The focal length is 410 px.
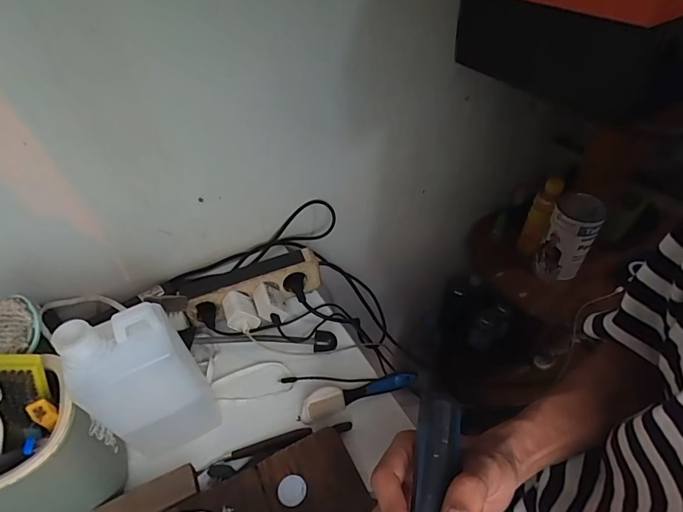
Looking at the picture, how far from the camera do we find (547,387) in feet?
3.65

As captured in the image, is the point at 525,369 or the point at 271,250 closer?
the point at 271,250

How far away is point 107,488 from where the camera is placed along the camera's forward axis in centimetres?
41.2

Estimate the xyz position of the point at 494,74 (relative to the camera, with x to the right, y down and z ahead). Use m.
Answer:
(0.269, -0.318, 0.721)

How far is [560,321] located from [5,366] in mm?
874

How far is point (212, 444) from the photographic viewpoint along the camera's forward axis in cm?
47.3

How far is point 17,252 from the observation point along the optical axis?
530mm

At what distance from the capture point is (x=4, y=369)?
35.6 cm

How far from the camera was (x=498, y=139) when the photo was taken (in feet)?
3.03

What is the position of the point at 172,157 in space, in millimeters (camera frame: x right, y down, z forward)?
(-227, -132, 551)

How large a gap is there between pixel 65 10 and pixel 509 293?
84.0cm

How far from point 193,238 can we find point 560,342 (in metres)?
1.05

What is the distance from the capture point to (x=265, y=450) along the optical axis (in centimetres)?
45.5

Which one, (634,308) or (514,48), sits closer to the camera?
(634,308)

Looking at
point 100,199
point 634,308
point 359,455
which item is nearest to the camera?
point 634,308

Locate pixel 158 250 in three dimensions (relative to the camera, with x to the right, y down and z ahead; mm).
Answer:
(-279, -8, 627)

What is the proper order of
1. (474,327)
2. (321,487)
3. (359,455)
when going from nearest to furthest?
(321,487)
(359,455)
(474,327)

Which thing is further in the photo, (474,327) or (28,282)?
(474,327)

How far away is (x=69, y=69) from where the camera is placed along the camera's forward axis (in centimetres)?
45.7

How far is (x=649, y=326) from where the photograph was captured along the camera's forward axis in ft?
1.17

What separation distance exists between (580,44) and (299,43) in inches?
21.82

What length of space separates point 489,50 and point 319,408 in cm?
60.4

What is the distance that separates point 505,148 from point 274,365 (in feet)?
2.43
